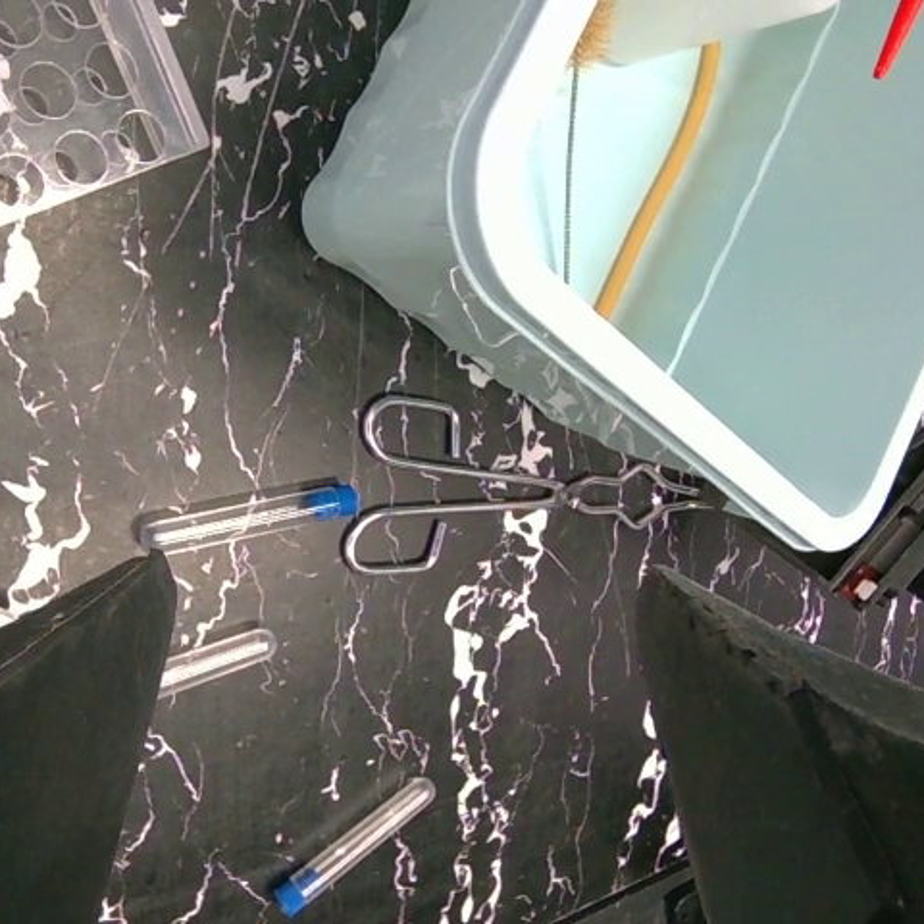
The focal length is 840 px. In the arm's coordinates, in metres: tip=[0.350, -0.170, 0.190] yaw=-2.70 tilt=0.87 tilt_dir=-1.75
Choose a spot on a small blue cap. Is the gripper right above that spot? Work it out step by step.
Small blue cap: pixel (332, 501)
Spot straight below the gripper: (121, 434)
Error right in the picture ≈ 0.076 m
Error up in the picture ≈ -0.033 m
Picture right, in the arm's axes = (cos(yaw), sin(yaw)) = (cos(-2.70), sin(-2.70)) = (-0.904, -0.427)
Picture up, in the arm's axes = (-sin(yaw), cos(yaw)) = (0.427, -0.904)
Move = error right × picture right + error up × picture up = 0.076 × (-0.904, -0.427) + (-0.033) × (0.427, -0.904) = (-0.083, -0.003) m
Target = tip + move = (0.350, -0.170) + (-0.083, -0.003) = (0.267, -0.173) m
Length of the move = √((-0.083)² + (-0.003)²) = 0.083 m
Lined up (within 0.02 m)? 0.083 ≥ 0.02, so no
